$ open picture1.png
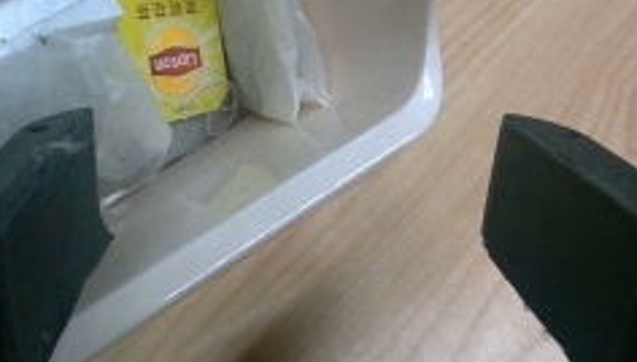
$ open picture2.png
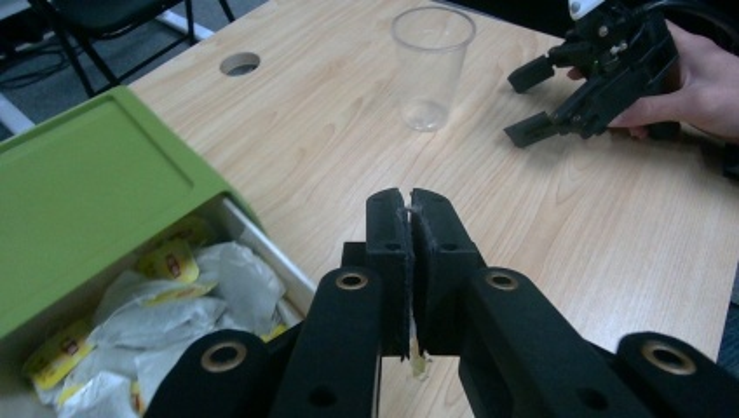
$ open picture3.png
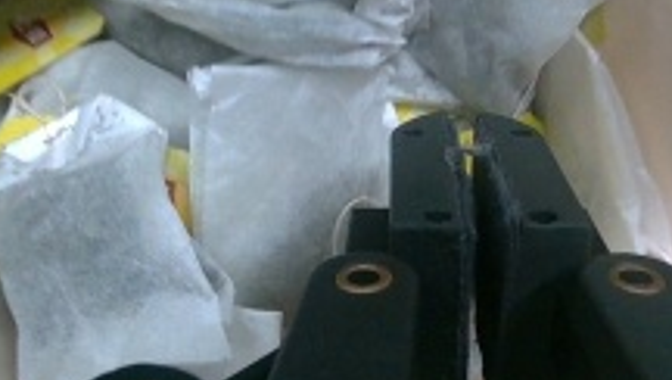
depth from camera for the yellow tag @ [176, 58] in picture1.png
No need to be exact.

12 cm

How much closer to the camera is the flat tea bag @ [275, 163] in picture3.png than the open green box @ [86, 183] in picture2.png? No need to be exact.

6 cm

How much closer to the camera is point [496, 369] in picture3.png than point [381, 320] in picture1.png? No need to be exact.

7 cm

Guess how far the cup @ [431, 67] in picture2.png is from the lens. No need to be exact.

31 cm

